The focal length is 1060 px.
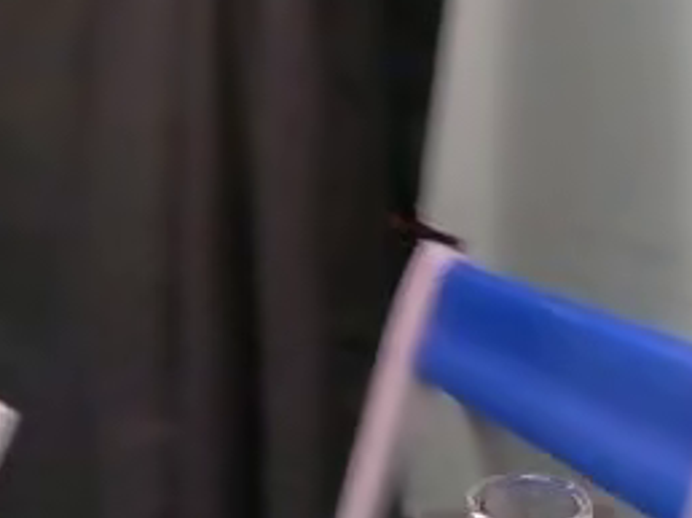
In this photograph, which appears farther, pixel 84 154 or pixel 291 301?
pixel 84 154

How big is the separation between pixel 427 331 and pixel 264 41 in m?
0.463

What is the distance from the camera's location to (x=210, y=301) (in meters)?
1.114

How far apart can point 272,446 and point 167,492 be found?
292 mm

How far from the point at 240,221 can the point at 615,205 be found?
396 mm

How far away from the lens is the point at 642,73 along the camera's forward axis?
1046mm

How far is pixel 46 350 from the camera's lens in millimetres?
1282

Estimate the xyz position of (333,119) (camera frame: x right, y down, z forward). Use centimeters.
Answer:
(-1.0, -13.1, 98.9)

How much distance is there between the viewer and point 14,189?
124.5 cm

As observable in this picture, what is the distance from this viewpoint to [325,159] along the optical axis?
38.88 inches

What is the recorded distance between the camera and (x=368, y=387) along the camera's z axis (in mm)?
1028

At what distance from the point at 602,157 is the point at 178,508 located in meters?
0.588

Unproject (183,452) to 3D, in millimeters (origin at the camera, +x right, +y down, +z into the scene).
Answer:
(-167, 201, 1152)

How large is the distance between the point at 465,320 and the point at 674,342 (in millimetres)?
171

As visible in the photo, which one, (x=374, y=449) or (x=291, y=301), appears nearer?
(x=374, y=449)

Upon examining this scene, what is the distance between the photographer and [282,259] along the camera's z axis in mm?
996

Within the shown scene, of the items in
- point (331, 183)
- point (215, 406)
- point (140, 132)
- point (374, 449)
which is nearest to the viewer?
point (374, 449)

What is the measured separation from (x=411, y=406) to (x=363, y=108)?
44.0 centimetres

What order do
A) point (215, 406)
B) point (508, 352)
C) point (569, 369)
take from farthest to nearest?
1. point (215, 406)
2. point (508, 352)
3. point (569, 369)

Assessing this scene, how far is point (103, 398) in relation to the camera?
4.188ft

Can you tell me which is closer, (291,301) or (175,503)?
(291,301)

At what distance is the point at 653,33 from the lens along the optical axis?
40.40 inches

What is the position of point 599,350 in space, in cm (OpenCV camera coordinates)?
(11.3, 4.1, 46.8)
